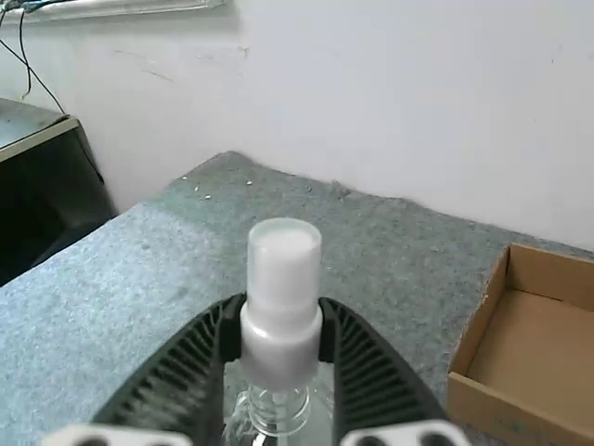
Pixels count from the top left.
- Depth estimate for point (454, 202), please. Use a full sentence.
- The distance between the lens and point (454, 202) is 567 millimeters.
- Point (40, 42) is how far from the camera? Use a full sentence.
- From the lens, point (40, 42) is about 984 millimeters away.
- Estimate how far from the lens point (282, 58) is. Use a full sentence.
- The depth of point (282, 58) is 605 millimeters.
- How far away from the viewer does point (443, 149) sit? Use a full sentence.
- From the lens, point (443, 149) is about 540 millimeters away.
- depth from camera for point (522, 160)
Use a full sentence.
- The camera is separated from point (522, 160) by 488 millimeters.
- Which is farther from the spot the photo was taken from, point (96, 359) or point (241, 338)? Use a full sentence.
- For point (96, 359) versus point (241, 338), the deeper object is point (96, 359).
